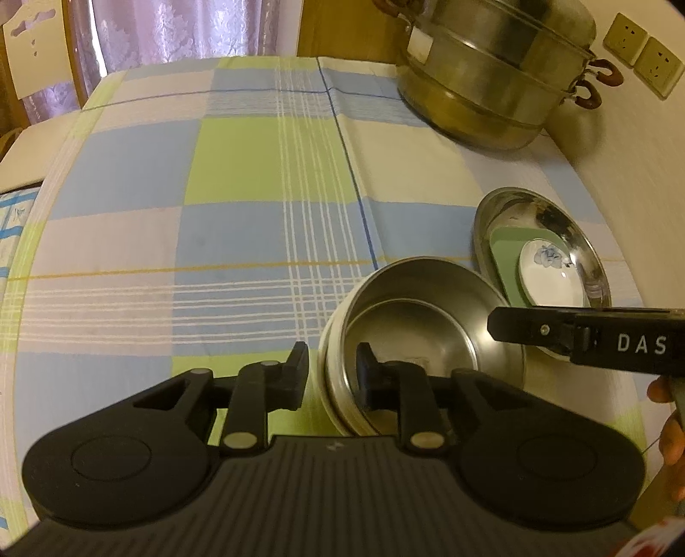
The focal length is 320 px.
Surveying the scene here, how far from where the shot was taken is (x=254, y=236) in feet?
0.930

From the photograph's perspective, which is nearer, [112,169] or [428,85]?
[112,169]

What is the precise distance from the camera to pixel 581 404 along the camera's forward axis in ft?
0.810

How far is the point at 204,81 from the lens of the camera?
39.9 cm

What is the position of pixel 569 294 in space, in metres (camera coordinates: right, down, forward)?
(0.272, 0.027, 0.295)

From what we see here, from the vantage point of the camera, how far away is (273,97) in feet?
1.303

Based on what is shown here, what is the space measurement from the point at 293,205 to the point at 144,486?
0.287m

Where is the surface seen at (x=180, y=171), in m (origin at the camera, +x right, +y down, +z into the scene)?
(-0.167, -0.108, 0.307)

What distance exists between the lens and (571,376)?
262mm

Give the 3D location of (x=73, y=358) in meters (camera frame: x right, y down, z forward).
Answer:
(-0.220, 0.074, 0.195)

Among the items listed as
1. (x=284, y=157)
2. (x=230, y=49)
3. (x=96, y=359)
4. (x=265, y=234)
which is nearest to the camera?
(x=96, y=359)

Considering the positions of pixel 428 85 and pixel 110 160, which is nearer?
pixel 110 160

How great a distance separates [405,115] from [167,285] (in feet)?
1.275

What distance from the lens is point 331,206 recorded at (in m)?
0.316

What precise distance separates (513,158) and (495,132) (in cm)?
8.8

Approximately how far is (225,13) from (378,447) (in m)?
1.499

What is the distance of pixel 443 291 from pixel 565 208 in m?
0.377

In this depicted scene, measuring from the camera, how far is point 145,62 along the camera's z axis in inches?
40.79

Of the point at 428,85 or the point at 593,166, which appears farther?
the point at 593,166

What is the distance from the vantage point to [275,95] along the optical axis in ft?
1.315

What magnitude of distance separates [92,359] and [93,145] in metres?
0.285

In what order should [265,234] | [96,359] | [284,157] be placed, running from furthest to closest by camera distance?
[284,157], [265,234], [96,359]

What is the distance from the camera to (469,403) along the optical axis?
74mm
